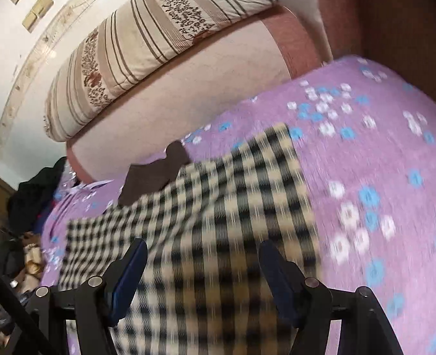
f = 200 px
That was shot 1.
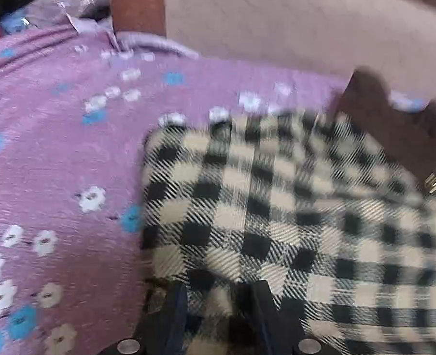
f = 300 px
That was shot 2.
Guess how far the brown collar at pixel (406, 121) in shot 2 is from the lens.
267 millimetres
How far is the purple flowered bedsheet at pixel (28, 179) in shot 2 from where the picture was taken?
208 millimetres
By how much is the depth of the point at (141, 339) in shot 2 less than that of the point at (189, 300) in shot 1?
96 millimetres
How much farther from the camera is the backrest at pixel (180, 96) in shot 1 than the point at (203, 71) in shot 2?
78 millimetres
